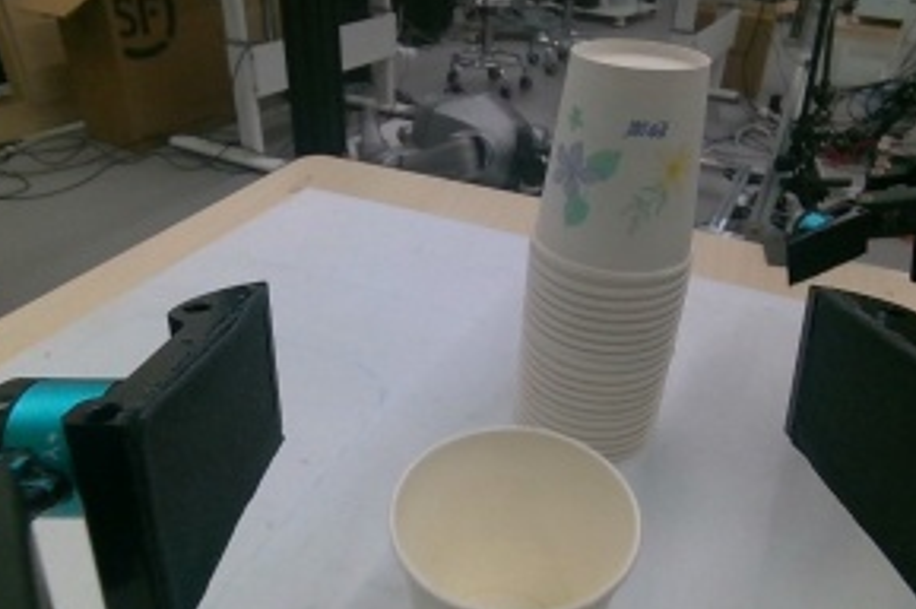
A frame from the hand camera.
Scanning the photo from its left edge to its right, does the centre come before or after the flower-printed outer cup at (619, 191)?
before

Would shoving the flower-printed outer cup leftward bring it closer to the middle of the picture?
yes

